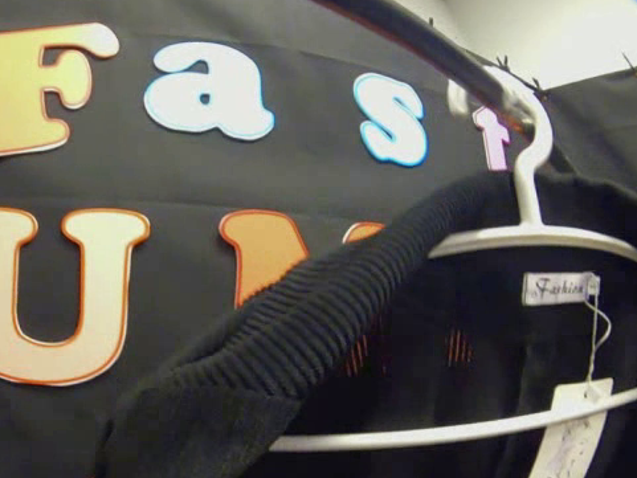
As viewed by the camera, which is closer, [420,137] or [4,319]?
[4,319]

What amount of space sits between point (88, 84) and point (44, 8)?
0.889ft

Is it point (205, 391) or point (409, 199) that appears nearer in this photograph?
point (205, 391)

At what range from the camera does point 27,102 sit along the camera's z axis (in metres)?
0.563

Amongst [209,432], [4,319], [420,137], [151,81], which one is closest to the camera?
[209,432]

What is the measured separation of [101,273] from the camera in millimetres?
572

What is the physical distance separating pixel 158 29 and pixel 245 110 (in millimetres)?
269

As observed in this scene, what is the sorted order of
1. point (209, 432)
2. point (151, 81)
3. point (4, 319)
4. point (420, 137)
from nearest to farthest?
point (209, 432) → point (4, 319) → point (151, 81) → point (420, 137)

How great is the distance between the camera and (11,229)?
0.516 metres

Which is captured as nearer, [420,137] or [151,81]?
[151,81]

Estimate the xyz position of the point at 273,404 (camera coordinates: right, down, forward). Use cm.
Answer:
(-1.0, 5.3, 11.5)

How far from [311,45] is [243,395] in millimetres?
957

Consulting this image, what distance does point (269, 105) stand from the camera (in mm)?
787

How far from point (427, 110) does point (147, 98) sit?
671 millimetres

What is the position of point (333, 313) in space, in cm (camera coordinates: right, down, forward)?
(0.5, 2.6, 13.3)

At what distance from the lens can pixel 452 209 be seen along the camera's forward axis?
19.5 centimetres

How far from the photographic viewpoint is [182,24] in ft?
2.492

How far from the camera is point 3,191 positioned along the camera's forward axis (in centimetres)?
51.9

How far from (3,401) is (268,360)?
660mm

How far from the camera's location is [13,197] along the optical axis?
0.526 metres

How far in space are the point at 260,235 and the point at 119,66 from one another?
432mm

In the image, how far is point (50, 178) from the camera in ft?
1.833

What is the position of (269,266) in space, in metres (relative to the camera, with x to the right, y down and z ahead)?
(-0.081, 0.052, 0.693)
